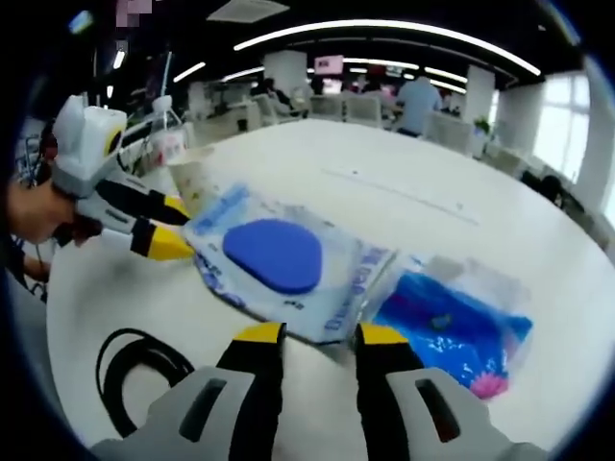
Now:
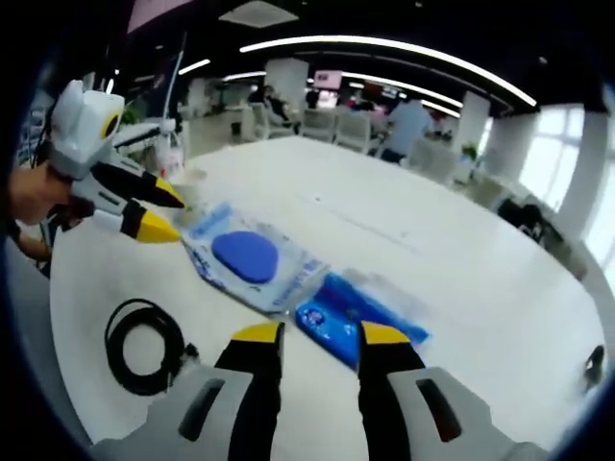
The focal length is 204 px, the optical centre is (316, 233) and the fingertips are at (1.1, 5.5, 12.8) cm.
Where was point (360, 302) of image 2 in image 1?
[454, 303]
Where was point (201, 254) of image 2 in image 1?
[208, 255]
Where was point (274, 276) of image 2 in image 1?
[320, 280]
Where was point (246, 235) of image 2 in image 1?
[271, 224]
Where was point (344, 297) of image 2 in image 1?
[430, 301]
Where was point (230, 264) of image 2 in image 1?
[251, 268]
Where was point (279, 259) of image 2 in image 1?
[323, 254]
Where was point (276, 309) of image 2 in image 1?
[333, 338]
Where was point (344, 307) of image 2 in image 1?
[428, 316]
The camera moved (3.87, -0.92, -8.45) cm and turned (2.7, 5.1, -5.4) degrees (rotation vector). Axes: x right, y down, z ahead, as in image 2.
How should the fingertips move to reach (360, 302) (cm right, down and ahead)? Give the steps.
Same point in image 1: (454, 303)
Lens distortion: too large to triangulate
Estimated depth ≈ 19.7 cm
Right of the camera ≈ 4.6 cm
Down from the camera ≈ 7.0 cm
Offset = (right, down, depth) − fingertips = (4.6, 7.0, 19.7) − (1.1, 5.5, 12.8) = (3.5, 1.5, 6.9) cm
Would closing now pinch that exact spot? no
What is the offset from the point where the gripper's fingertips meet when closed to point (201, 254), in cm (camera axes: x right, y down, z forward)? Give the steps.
Same point in image 1: (208, 255)
Lens distortion: too large to triangulate
Estimated depth ≈ 25.5 cm
Right of the camera ≈ -16.3 cm
Down from the camera ≈ 2.9 cm
Offset = (right, down, depth) − fingertips = (-16.3, 2.9, 25.5) − (1.1, 5.5, 12.8) = (-17.4, -2.6, 12.7) cm
Would closing now pinch that exact spot? no
